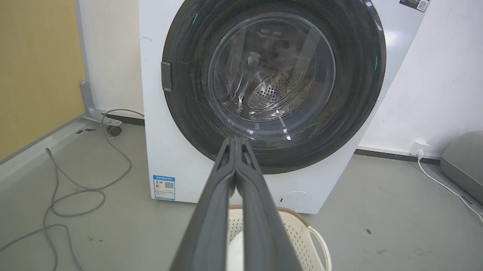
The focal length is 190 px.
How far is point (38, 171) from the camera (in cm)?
68.9
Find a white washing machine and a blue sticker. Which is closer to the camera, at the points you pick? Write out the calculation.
White washing machine: pixel (269, 72), depth ≈ 47.8 cm
Blue sticker: pixel (163, 183), depth ≈ 59.6 cm
Comparison: 47.8 < 59.6
Closer to the camera: white washing machine
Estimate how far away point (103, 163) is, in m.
0.784
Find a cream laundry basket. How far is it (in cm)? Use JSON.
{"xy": [299, 230], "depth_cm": 51.6}
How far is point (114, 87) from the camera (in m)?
0.980
